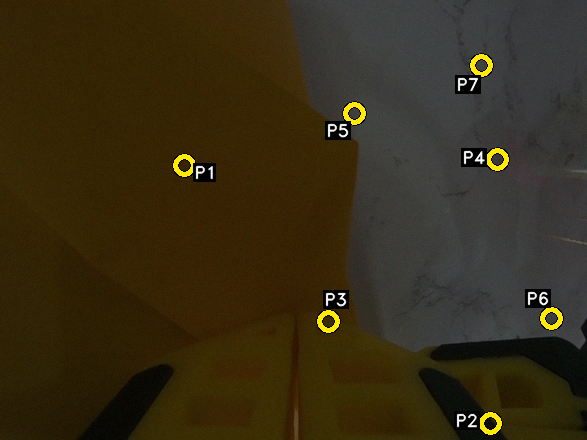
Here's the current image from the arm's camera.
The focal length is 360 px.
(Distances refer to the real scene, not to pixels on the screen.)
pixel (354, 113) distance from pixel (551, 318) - 0.23 m
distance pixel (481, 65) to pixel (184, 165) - 0.12 m
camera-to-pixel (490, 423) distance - 0.05 m
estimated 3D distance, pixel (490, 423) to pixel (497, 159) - 0.13 m
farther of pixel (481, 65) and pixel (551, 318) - Pixel (551, 318)
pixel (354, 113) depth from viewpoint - 0.09 m
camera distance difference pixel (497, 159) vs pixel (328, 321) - 0.07 m
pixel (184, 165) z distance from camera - 0.07 m
